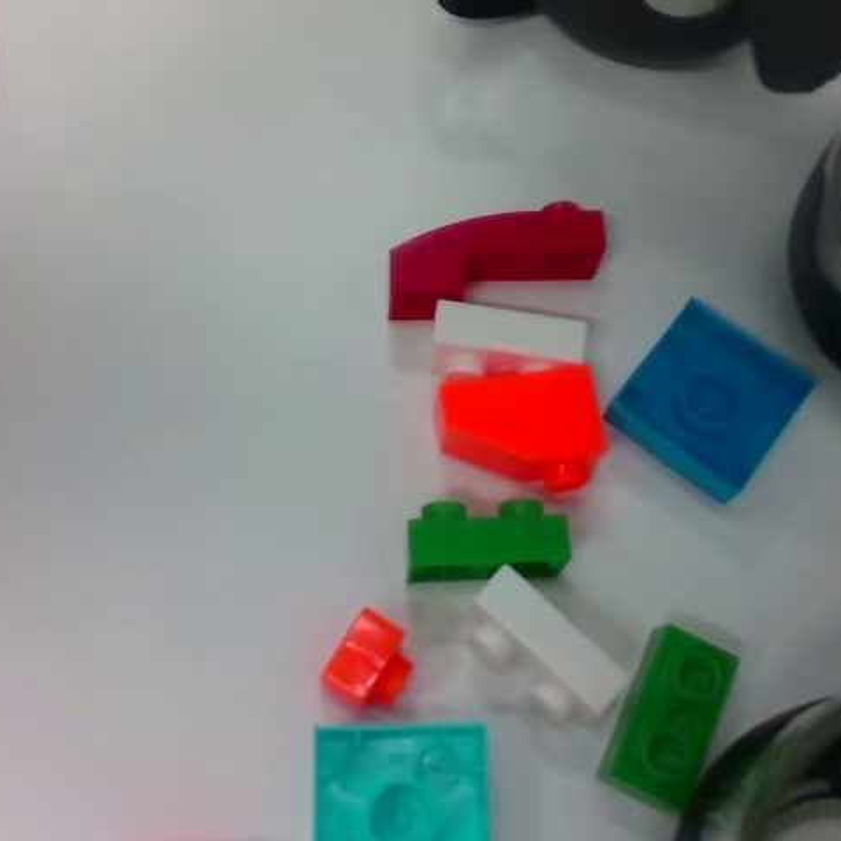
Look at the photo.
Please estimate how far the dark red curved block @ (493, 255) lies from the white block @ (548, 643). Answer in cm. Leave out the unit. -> 8
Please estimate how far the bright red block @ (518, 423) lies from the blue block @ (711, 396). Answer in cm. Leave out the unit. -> 4
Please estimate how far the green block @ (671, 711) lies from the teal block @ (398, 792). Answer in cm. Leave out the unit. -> 5
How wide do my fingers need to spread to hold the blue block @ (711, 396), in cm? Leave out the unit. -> 3
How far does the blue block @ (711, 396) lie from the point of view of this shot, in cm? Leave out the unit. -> 22
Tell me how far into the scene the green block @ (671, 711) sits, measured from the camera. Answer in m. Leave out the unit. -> 0.20
